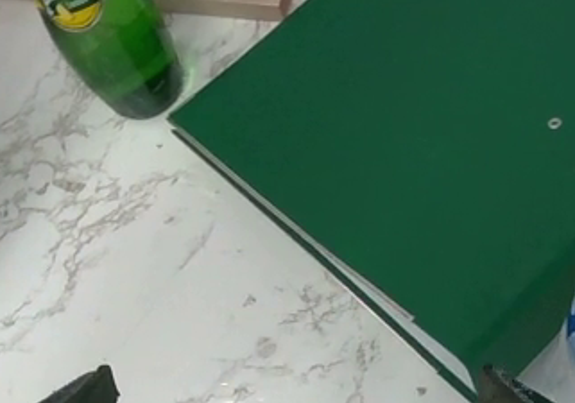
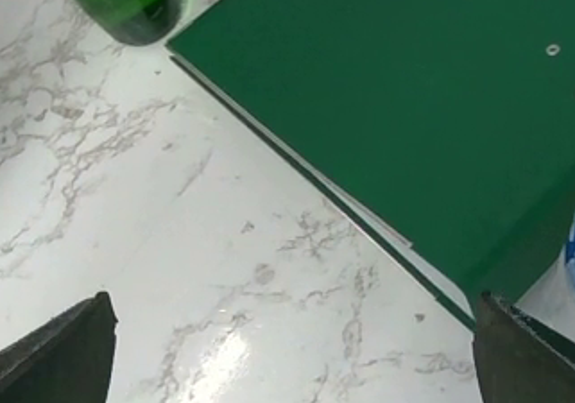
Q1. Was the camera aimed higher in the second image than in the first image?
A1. no

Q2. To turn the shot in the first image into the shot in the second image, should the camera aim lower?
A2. yes

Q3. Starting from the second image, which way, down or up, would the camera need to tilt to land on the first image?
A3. up

